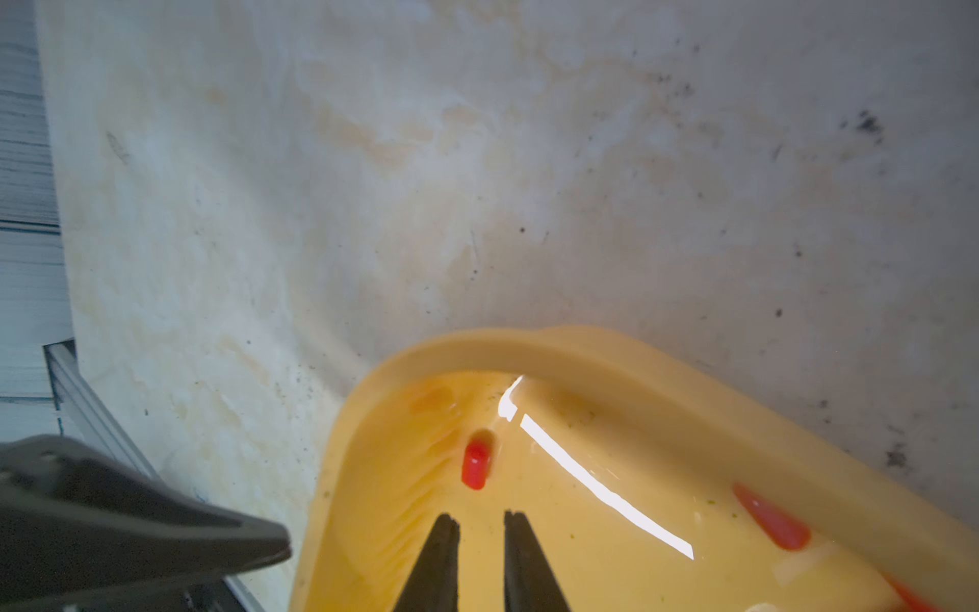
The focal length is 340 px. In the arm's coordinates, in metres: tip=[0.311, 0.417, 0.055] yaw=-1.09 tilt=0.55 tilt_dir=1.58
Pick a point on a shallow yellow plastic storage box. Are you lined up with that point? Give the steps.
Shallow yellow plastic storage box: pixel (630, 444)
Where the gripper would land: (531, 451)
Offset right in the image ≈ 0.032 m
Offset up in the image ≈ 0.012 m
Image right, in the arm's axes = (cos(yaw), sin(yaw)) = (cos(-1.09), sin(-1.09)) = (0.462, -0.887)
Image up, in the arm's axes = (-sin(yaw), cos(yaw)) = (0.887, 0.462)
Move = offset right · image right + offset up · image up = 0.032 · (0.462, -0.887) + 0.012 · (0.887, 0.462) = (0.025, -0.023) m
New position = tip + move = (0.311, 0.417) + (0.025, -0.023) = (0.336, 0.394) m
Distance to move = √(0.025² + (-0.023)²) = 0.034 m
Lined up (within 0.02 m)? 0.034 ≥ 0.02, so no
